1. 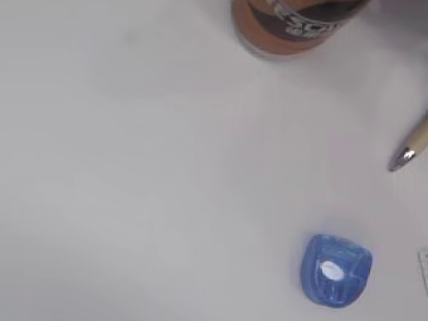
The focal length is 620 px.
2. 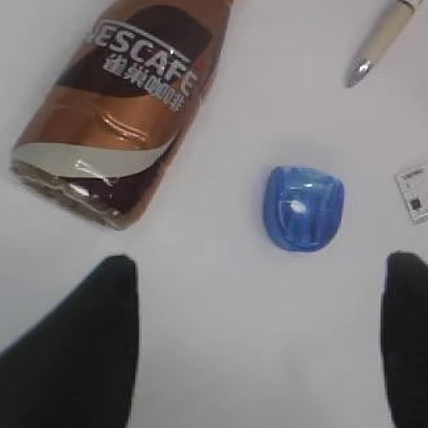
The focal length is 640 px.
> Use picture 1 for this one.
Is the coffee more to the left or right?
Right
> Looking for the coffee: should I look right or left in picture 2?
Left
